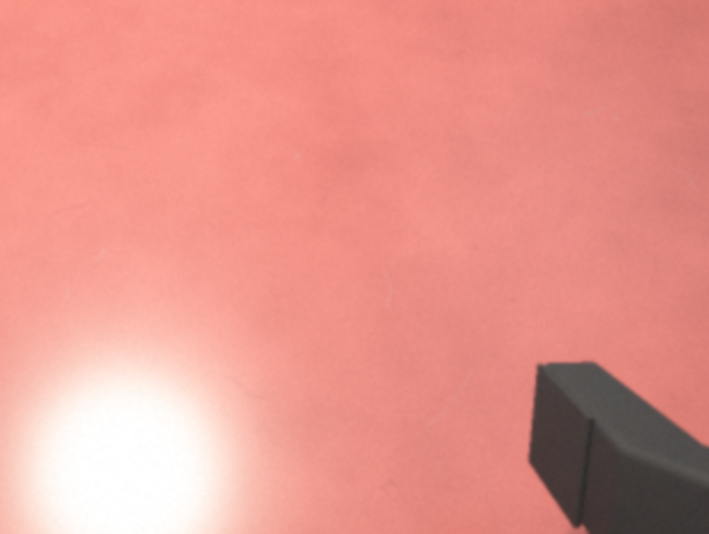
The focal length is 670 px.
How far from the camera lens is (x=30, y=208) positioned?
17.7 centimetres

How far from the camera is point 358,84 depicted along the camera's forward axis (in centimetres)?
21.4

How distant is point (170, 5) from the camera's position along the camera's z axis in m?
0.23

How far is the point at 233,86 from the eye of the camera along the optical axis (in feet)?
0.69

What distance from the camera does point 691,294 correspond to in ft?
0.59

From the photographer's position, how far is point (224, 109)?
204 mm

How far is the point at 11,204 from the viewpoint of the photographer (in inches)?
6.99

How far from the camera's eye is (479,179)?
0.20 metres

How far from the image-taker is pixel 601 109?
21.3cm
